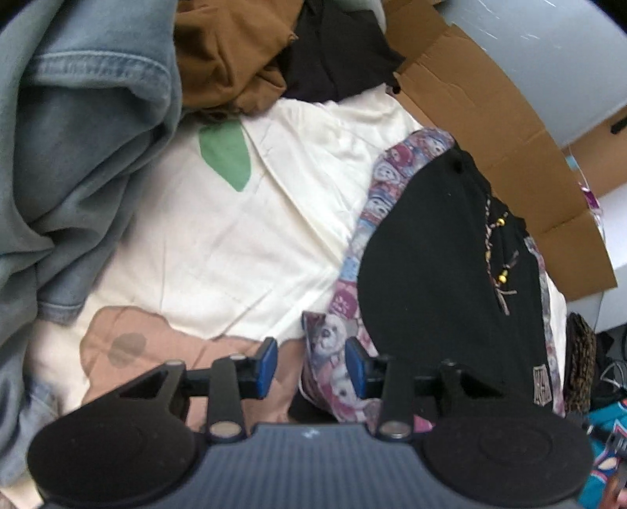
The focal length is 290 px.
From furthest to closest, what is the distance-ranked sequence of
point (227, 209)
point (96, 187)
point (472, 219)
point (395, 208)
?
point (472, 219), point (395, 208), point (227, 209), point (96, 187)

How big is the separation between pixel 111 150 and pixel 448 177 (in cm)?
38.6

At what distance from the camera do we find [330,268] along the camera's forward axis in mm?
223

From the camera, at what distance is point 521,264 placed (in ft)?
1.321

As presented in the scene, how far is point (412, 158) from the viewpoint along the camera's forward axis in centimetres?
32.2

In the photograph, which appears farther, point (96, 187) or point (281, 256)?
point (281, 256)

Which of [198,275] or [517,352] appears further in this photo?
[517,352]

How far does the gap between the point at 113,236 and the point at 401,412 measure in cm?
16.9

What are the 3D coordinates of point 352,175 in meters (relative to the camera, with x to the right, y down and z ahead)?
(0.041, -0.094, 0.269)

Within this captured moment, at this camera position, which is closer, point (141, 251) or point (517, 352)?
point (141, 251)

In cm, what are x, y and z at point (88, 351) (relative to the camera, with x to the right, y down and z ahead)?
(-12.4, 4.5, 12.1)

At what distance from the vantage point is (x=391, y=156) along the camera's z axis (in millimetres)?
308

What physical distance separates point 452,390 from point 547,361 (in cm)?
57.6

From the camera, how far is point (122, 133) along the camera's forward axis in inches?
3.82

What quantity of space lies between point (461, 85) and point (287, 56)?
0.469 metres

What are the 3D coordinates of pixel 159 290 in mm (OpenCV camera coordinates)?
(-90, 11, 156)

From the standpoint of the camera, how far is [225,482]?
0.132 ft

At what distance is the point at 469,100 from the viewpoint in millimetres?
481

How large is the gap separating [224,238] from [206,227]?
1.4cm

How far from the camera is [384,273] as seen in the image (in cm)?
24.3

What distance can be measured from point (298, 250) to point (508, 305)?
32.7cm

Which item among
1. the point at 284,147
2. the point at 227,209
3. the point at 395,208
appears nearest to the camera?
the point at 227,209

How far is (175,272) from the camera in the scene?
0.164 m
